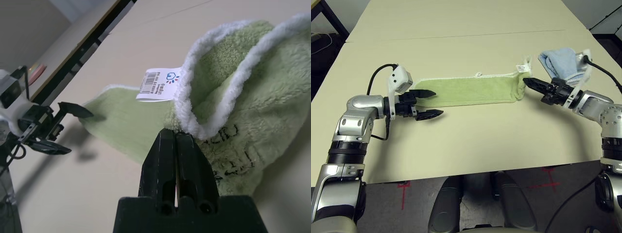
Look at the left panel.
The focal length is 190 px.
If I'm looking through this camera, how far away is the spot at x=231, y=53?
(A) 16.2 in (B) 4.9 in (C) 8.9 in
(B)
In the actual world, the spot at x=268, y=108 is how far from the spot at x=213, y=75?
(A) 1.6 in (B) 0.4 in (C) 1.0 in (D) 0.6 in
(A)
I'd like the distance from the camera to the spot at x=268, y=108.
(A) 4.6 in (B) 3.0 in
(A)
Which is at a greater distance from the camera, the spot at x=244, y=116 or the spot at x=217, y=211?
(A) the spot at x=244, y=116 (B) the spot at x=217, y=211
(A)
What is the distance between the camera and the spot at x=237, y=47?
(A) 4.8 in (B) 2.7 in (C) 1.5 in
(A)
What's the depth to the spot at x=287, y=68?
(A) 8.8 in (B) 4.4 in
(B)
